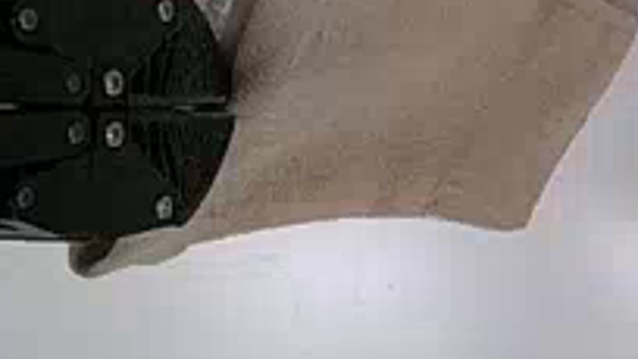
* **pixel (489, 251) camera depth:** 48.2 centimeters
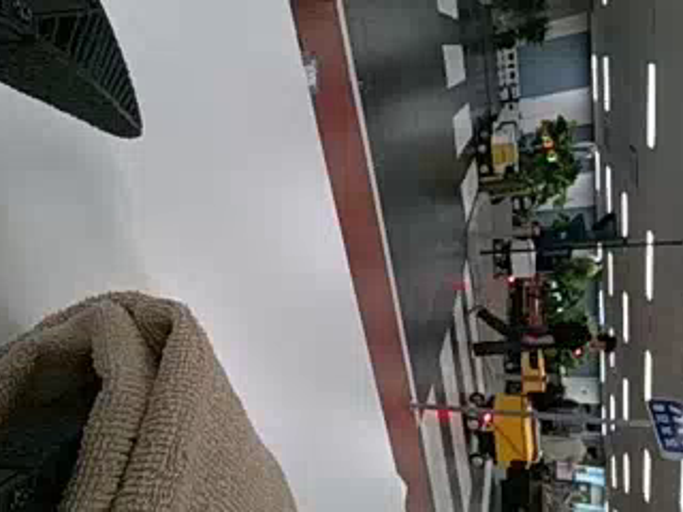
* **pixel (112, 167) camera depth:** 21.2 centimeters
